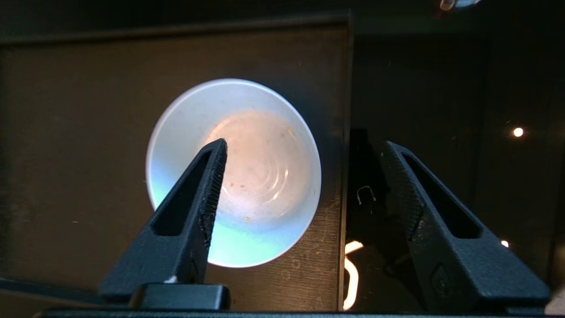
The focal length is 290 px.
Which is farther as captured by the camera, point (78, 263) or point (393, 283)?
point (78, 263)

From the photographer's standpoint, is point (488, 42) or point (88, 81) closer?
point (488, 42)

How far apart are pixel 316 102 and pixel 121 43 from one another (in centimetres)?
19.2

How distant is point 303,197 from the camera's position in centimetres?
21.3

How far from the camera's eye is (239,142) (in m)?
0.233

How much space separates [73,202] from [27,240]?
3.03 inches

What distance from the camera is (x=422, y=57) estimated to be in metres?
0.204

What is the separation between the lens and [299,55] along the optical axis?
0.714 ft

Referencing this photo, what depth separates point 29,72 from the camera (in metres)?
0.287

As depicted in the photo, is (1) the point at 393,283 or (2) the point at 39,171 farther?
(2) the point at 39,171

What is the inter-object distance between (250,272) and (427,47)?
22.2cm

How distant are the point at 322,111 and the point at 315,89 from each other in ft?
0.058

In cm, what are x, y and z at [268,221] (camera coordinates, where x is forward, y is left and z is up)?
(22.7, 1.2, -4.8)

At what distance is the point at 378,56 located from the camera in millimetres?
210

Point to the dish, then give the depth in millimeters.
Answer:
[265,177], 231 millimeters

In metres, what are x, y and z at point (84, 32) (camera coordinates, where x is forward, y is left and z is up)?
(0.270, 0.191, 0.124)

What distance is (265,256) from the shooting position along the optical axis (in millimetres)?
193

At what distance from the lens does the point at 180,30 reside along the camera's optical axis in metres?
0.242
